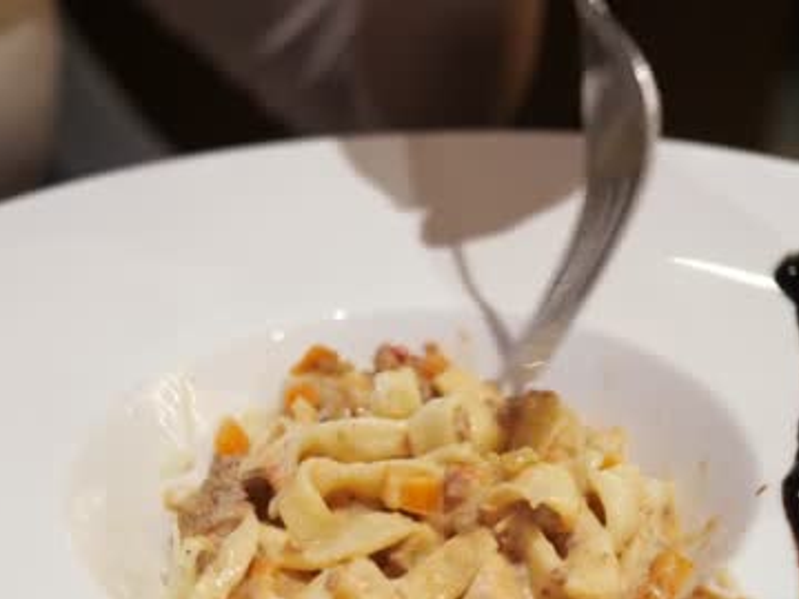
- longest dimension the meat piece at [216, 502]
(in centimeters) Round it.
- 2cm
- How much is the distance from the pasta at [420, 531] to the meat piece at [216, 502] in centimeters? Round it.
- 5cm
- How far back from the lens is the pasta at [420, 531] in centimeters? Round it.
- 45cm
